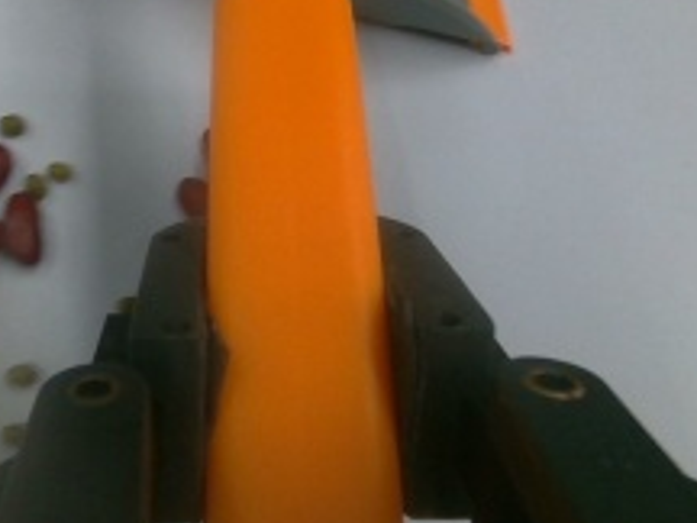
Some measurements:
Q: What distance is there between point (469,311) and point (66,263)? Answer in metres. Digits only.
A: 0.091
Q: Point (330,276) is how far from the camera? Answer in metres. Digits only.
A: 0.085
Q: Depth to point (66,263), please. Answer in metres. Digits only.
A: 0.139
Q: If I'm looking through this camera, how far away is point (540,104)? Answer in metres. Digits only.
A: 0.213
